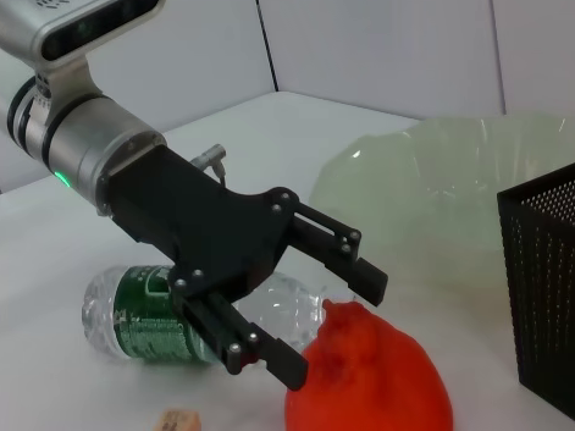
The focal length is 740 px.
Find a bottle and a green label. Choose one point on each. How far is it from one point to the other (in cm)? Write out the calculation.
Bottle: at (130, 321), depth ≈ 45.8 cm
Green label: at (150, 333), depth ≈ 45.3 cm
Offset in the image plane ≈ 1.5 cm
Depth offset = 45.8 - 45.3 = 0.5 cm
Total distance = √(offset in the image plane² + depth offset²) = √(1.5² + 0.5²) = 1.6 cm
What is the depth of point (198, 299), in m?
0.32
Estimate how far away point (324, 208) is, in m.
0.55
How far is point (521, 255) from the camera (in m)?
0.35
